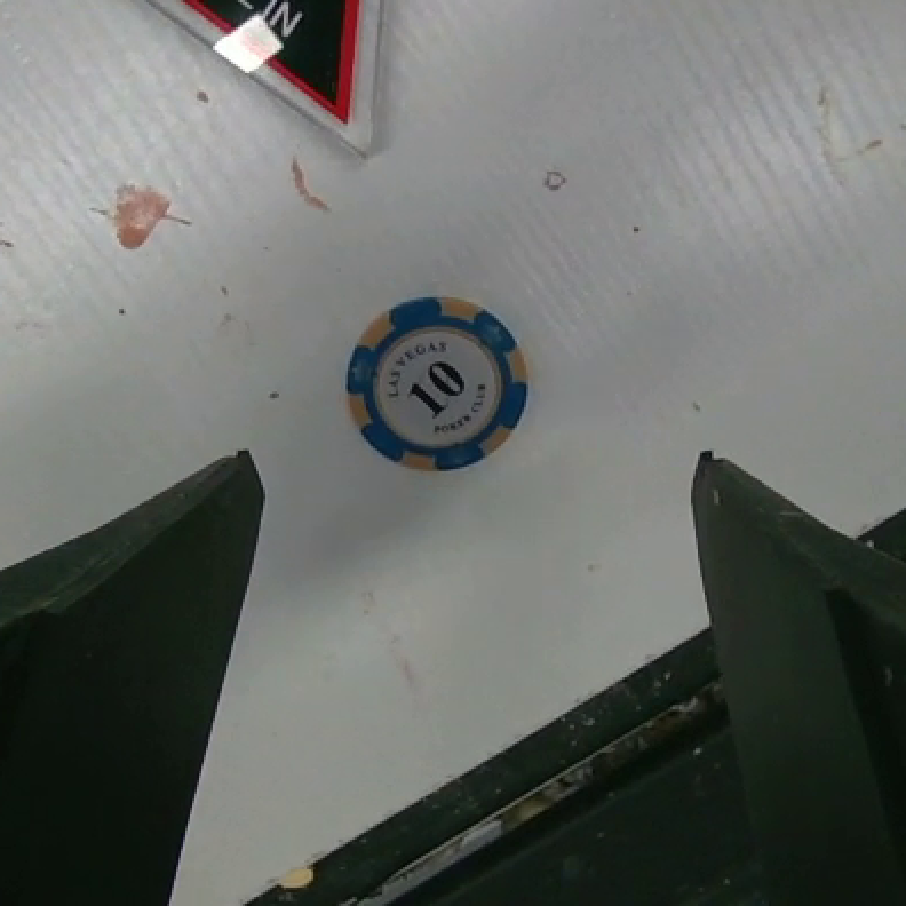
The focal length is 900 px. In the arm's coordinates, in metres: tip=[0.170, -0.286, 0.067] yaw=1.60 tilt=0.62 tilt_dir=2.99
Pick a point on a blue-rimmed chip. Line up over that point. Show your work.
Blue-rimmed chip: at (438, 369)
Going straight down, the gripper lands at: (454, 391)
Error right in the image ≈ -0.004 m
Error up in the image ≈ 0.005 m
Image right, in the arm's axes = (cos(yaw), sin(yaw)) = (cos(1.60), sin(1.60)) = (-0.029, 1.000)
Image up, in the arm's axes = (-sin(yaw), cos(yaw)) = (-1.000, -0.029)
Move = error right × image right + error up × image up = -0.004 × (-0.029, 1.000) + 0.005 × (-1.000, -0.029) = (-0.005, -0.004) m
New position = tip + move = (0.170, -0.286) + (-0.005, -0.004) = (0.165, -0.290) m
Length of the move = √((-0.005)² + (-0.004)²) = 0.006 m
Lined up already (within 0.02 m)? 0.006 < 0.02, so yes
